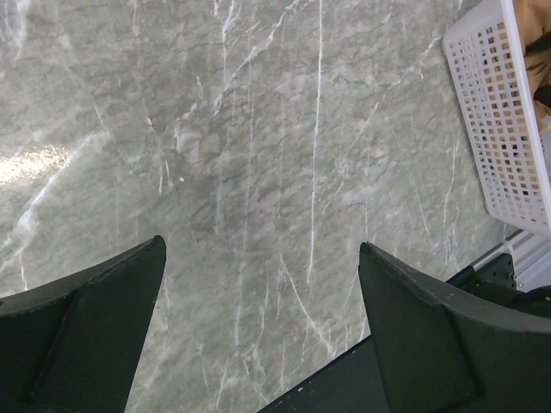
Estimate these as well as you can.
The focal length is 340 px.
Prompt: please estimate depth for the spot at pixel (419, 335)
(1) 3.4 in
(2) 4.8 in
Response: 1

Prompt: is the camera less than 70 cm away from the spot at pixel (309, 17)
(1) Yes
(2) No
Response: 1

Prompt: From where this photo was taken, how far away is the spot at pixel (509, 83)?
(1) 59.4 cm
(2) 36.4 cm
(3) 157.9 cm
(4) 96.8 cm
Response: 2

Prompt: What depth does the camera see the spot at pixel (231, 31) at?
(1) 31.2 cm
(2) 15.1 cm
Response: 1

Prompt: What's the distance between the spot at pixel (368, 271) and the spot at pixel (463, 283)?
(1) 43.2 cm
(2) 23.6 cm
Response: 1

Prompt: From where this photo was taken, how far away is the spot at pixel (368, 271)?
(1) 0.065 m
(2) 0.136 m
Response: 2

